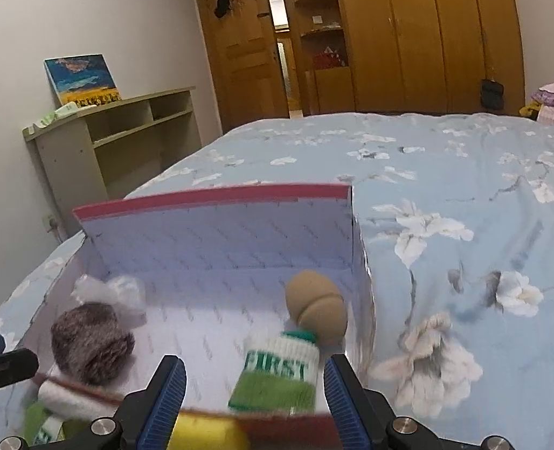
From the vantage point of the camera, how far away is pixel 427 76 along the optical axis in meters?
2.405

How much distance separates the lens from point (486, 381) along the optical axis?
0.553ft

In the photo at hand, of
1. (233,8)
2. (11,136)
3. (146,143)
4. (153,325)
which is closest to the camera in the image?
(153,325)

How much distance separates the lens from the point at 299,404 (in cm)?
16.6

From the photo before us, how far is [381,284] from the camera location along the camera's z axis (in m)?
0.269

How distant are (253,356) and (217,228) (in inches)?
5.44

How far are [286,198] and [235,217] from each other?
50 mm

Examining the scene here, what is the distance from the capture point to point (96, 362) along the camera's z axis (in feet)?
0.675

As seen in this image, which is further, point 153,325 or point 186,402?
point 153,325

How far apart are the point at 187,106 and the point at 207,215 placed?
6.778 ft

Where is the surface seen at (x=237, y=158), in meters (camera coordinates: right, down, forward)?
(-0.093, -0.162, 0.786)

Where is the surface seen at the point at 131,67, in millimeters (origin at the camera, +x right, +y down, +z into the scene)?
(-1000, -1174, 2028)

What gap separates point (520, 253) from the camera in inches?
11.35

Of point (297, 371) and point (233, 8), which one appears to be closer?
point (297, 371)

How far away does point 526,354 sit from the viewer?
7.19 inches

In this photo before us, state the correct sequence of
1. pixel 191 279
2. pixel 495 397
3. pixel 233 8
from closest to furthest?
pixel 495 397, pixel 191 279, pixel 233 8

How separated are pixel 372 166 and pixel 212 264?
0.395 m

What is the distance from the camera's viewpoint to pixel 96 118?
1492 millimetres

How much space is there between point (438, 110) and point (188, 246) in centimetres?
283.7

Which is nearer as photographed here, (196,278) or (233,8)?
(196,278)

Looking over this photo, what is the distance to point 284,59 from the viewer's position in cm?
302.8

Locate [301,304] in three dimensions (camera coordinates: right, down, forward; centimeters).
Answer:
(1.7, 5.4, 22.1)

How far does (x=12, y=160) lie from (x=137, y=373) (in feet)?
4.907
